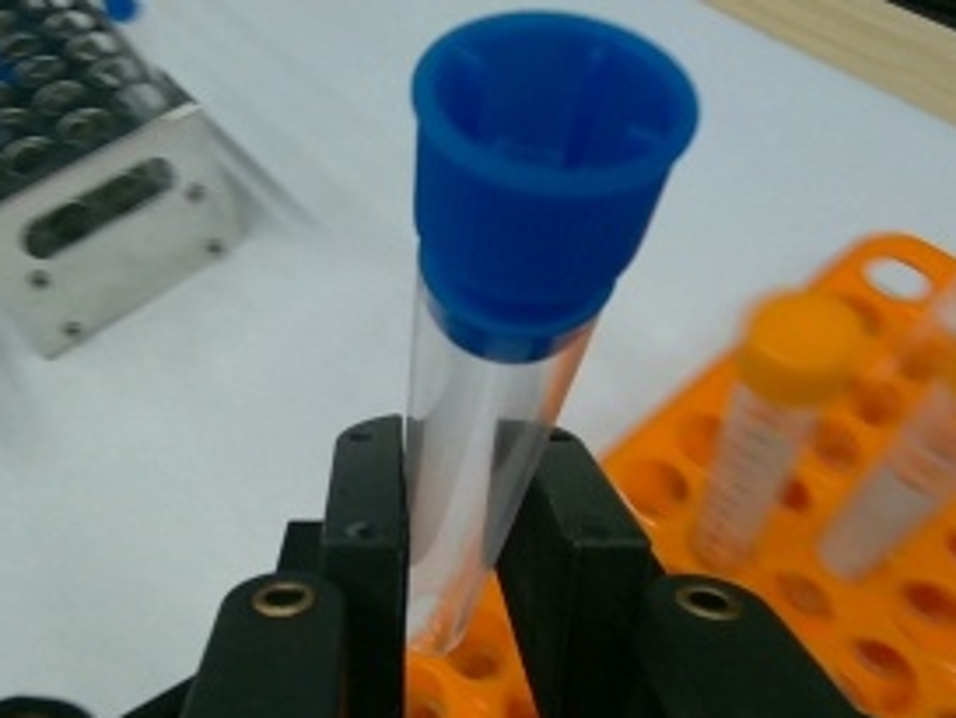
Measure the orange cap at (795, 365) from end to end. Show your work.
True size ≈ 2.1 cm
Opposite edges: (782, 402), (821, 297)
Size in pixels = √((821 - 782)² + (402 - 297)²) = 112 px
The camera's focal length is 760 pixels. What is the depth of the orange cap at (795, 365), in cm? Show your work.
Distance from the camera = focal length × true size / size in pixels = 760 × 2.1 / 112 = 14.2 cm
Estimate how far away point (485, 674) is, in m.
0.19
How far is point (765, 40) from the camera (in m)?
0.38
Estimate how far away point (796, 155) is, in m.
0.34
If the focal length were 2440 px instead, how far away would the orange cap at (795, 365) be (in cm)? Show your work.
Distance from the camera = focal length × true size / size in pixels = 2440 × 2.1 / 112 = 45.8 cm
